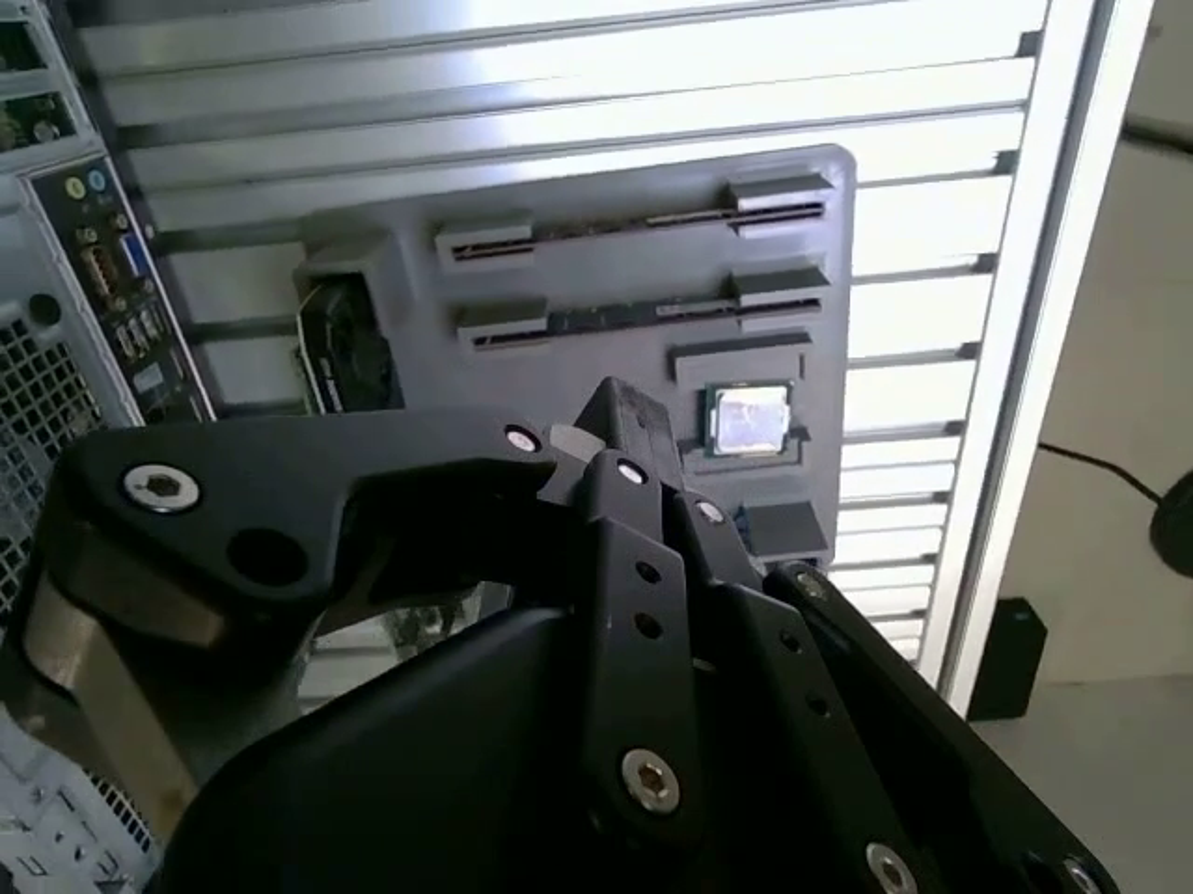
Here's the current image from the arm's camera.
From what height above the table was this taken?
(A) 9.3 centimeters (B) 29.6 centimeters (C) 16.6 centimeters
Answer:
B
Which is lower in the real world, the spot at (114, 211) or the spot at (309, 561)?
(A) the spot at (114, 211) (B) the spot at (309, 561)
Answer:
A
